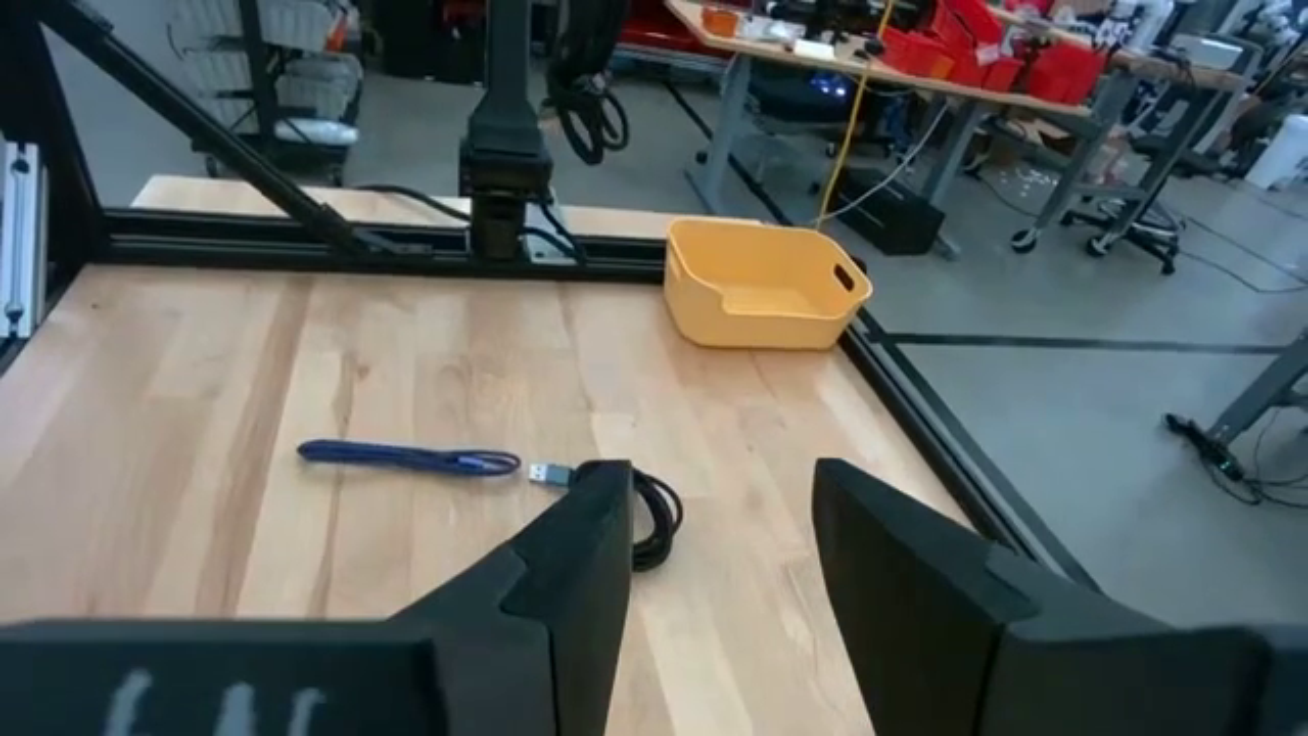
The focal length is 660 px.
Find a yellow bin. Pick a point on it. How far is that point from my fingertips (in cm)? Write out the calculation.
Where the fingertips would meet: at (720, 482), depth ≈ 10.9 cm
Yellow bin: at (763, 281), depth ≈ 75.5 cm
Forward = object depth − fingertip depth = 75.5 − 10.9 = 64.6 cm
Right of the fingertips ≈ 11.2 cm
Down from the fingertips ≈ -12.0 cm
Total distance = √(forward² + right² + down²) = √(64.6² + 11.2² + (-12.0)²) = 66.7 cm
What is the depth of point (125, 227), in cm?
60.1
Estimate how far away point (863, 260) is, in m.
2.873
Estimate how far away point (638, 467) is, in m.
0.518
